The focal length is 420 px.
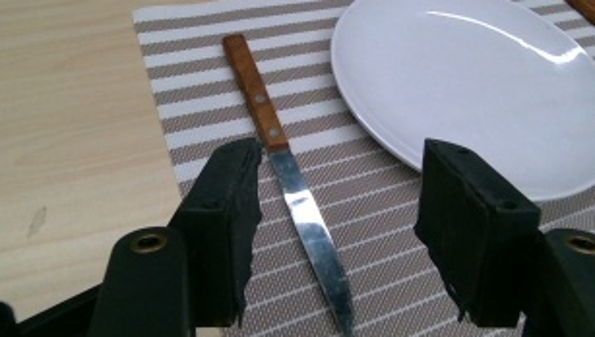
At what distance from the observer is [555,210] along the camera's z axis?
0.807ft

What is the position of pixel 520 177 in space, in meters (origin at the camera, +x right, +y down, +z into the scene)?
(0.133, 0.005, 0.247)

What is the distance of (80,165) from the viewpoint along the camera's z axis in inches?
8.99

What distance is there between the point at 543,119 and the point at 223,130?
0.699ft

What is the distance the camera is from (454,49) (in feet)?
1.011

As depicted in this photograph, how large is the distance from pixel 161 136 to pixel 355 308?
0.143 metres

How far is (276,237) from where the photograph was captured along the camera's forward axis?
0.218m

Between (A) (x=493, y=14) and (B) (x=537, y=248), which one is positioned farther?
(A) (x=493, y=14)

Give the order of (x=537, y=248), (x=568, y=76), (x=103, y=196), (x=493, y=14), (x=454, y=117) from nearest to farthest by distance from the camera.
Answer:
(x=537, y=248) → (x=103, y=196) → (x=454, y=117) → (x=568, y=76) → (x=493, y=14)

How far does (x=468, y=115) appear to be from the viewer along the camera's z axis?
27.4 centimetres

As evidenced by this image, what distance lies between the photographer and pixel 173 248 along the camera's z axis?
0.228 ft

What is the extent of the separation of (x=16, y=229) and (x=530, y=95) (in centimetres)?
32.2

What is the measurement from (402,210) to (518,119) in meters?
0.115

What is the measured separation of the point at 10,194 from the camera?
8.47 inches

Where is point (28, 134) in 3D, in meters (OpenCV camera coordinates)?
(-0.150, -0.019, 0.235)

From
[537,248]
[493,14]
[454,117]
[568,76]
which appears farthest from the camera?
[493,14]

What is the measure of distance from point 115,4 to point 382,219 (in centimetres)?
24.1

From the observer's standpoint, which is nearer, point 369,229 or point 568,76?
point 369,229

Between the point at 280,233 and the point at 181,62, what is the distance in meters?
0.136

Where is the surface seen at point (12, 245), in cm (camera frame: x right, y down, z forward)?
(-13.5, 3.6, 20.2)

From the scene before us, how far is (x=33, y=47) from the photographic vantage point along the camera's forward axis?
0.271m

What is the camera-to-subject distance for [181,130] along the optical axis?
0.812 ft

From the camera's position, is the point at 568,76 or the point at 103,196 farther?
the point at 568,76
